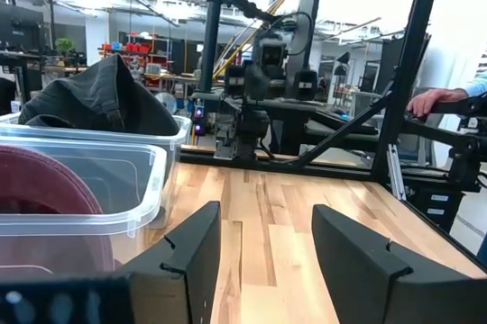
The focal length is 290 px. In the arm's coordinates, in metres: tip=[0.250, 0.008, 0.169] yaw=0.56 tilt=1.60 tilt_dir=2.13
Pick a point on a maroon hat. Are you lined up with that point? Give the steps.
Maroon hat: at (17, 180)
Where the gripper would land if it went straight down: below the picture
Gap right in the picture ≈ -0.172 m
Gap up in the picture ≈ 0.097 m
Picture right, in the arm's axes = (cos(yaw), sin(yaw)) = (cos(0.56), sin(0.56)) = (0.847, 0.531)
Picture up, in the arm's axes = (-sin(yaw), cos(yaw)) = (-0.531, 0.847)
Move = gap right * picture right + gap up * picture up = -0.172 * (0.847, 0.531) + 0.097 * (-0.531, 0.847) = (-0.197, -0.009) m
Target = tip + move = (0.250, 0.008) + (-0.197, -0.009) = (0.053, -0.001) m
Distance to move = sqrt((-0.197)^2 + (-0.009)^2) = 0.197 m
Lined up (within 0.02 m)? 0.197 >= 0.02, so no
